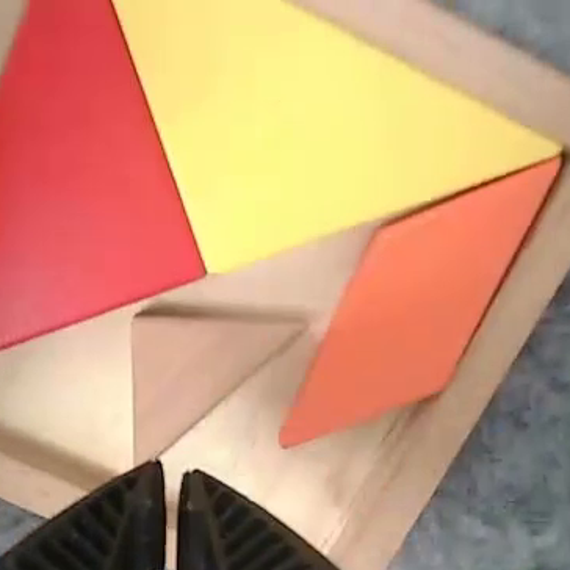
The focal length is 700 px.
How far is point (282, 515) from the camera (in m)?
0.157
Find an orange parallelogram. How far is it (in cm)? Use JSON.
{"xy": [417, 306], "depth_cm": 13.7}
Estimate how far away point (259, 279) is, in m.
0.143
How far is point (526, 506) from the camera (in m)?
0.157
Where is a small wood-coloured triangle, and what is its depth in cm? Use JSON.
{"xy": [198, 353], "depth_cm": 14.4}
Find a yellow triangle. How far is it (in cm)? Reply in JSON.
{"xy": [315, 127], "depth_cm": 12.8}
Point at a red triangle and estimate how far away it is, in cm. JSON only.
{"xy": [57, 205], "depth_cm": 13.3}
